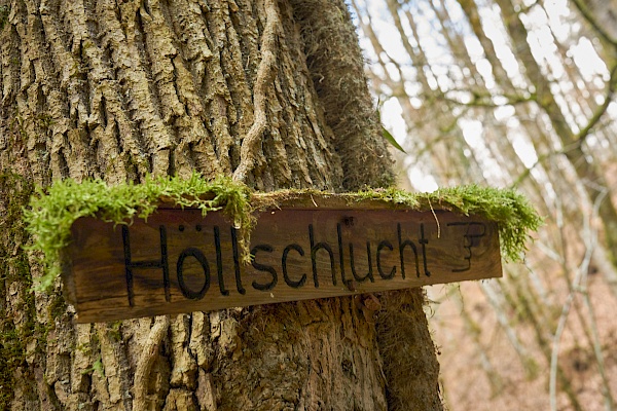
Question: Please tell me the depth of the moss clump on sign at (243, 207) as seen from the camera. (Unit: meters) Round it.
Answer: 0.81 meters

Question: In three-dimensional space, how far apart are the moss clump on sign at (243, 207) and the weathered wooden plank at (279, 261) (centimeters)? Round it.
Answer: 9 centimeters

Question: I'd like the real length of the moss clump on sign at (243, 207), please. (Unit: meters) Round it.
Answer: 0.54 meters

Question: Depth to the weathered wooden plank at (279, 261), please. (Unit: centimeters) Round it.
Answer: 86 centimeters

